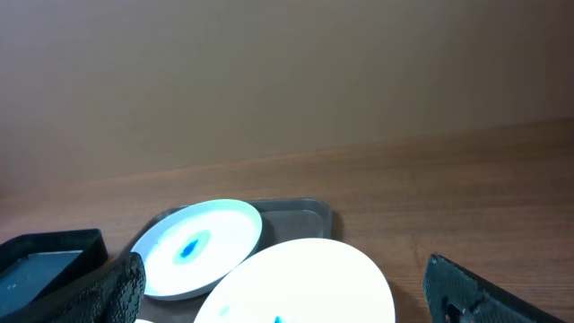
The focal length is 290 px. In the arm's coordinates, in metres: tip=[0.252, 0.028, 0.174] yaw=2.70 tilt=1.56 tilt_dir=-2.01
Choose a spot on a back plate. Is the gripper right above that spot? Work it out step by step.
Back plate: at (195, 247)
Spot straight below the gripper: below the picture
Offset right in the picture ≈ -0.167 m
Offset up in the picture ≈ 0.247 m
Picture right, in the arm's axes = (cos(yaw), sin(yaw)) = (cos(2.70), sin(2.70)) = (-0.904, 0.427)
Picture up, in the arm's axes = (-sin(yaw), cos(yaw)) = (-0.427, -0.904)
Move = offset right · picture right + offset up · picture up = -0.167 · (-0.904, 0.427) + 0.247 · (-0.427, -0.904) = (0.045, -0.295) m
Target = tip + move = (0.252, 0.028) + (0.045, -0.295) = (0.297, -0.267) m
Distance to move = √(0.045² + (-0.295)²) = 0.298 m
Lined up (within 0.02 m)? 0.298 ≥ 0.02, so no
